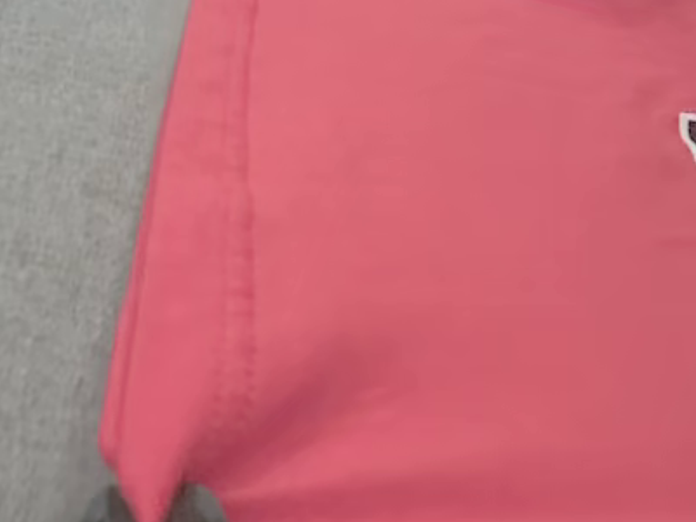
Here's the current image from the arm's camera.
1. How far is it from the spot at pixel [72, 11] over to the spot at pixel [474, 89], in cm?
10.4 centimeters
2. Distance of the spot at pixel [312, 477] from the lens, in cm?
12.9 centimeters
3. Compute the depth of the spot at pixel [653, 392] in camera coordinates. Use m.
0.172 meters
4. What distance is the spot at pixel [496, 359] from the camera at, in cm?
16.5 centimeters
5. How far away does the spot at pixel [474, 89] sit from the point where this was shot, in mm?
245 millimeters
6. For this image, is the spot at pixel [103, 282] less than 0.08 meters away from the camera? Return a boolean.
False
